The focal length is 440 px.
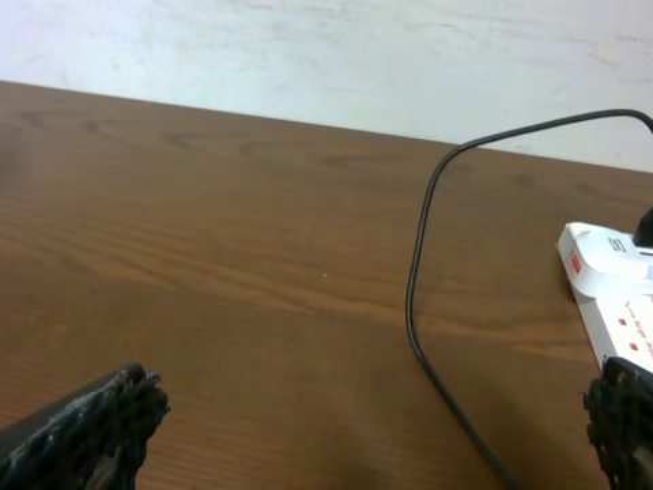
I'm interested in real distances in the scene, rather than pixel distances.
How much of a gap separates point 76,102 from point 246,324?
50.7 centimetres

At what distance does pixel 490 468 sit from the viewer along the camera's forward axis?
22.5 cm

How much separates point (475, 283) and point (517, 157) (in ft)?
0.882

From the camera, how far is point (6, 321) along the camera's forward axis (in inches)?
12.22

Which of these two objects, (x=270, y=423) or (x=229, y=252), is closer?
(x=270, y=423)

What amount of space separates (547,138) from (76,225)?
0.534 metres

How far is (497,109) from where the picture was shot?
1.768 ft

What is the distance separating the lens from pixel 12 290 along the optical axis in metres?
0.335

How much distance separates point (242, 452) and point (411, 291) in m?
0.162

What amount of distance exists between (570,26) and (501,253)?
0.296 meters

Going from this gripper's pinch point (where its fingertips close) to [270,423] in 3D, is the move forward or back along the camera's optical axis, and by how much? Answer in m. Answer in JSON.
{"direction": "forward", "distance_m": 0.153}

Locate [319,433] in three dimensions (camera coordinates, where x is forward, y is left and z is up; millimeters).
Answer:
(243, 3, -103)

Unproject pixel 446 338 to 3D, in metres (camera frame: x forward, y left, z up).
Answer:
(0.297, -0.083, -0.064)

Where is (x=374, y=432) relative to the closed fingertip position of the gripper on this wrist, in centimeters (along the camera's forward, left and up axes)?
(14.8, -1.9, -6.9)

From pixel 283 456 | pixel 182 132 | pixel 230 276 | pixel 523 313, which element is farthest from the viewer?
pixel 182 132

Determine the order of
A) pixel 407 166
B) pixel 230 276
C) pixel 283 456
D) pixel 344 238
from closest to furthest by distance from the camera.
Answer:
1. pixel 283 456
2. pixel 230 276
3. pixel 344 238
4. pixel 407 166

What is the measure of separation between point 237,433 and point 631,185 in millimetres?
497

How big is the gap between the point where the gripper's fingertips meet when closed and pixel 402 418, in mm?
171

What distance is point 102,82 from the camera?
2.124ft

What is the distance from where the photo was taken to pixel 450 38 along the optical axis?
0.507m

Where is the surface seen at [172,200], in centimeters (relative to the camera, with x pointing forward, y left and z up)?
(43.5, 14.6, 4.2)

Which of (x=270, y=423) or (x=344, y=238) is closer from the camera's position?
(x=270, y=423)

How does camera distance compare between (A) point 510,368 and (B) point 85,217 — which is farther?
(B) point 85,217

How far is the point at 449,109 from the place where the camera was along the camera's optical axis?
55.4 cm

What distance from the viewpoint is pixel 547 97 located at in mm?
514

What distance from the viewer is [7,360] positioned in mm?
285

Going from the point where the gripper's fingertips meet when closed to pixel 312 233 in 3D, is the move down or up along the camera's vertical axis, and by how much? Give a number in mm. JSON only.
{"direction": "up", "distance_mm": 45}
